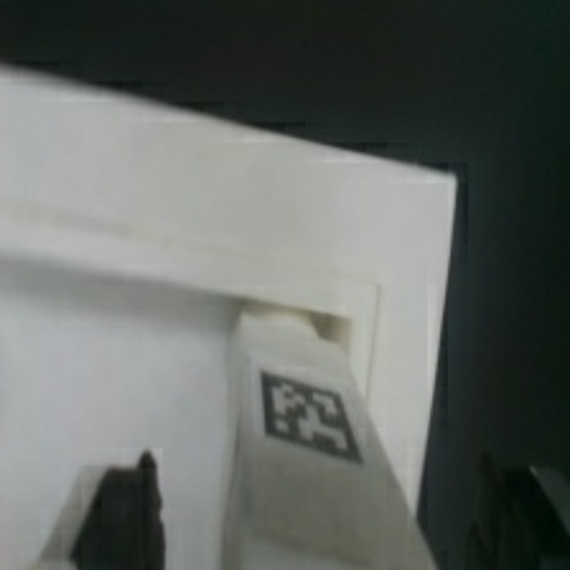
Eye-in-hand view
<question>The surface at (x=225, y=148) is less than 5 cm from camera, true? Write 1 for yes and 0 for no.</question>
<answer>0</answer>
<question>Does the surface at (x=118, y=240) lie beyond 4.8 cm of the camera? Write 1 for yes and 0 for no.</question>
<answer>1</answer>
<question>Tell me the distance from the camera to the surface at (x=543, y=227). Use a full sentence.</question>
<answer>Relative to the camera, the surface at (x=543, y=227) sits at a depth of 15.2 cm.</answer>
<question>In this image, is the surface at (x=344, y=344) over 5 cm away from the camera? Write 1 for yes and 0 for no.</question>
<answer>1</answer>
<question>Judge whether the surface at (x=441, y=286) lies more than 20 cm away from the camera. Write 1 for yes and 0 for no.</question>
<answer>0</answer>
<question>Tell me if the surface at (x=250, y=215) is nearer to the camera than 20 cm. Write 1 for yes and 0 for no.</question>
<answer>1</answer>
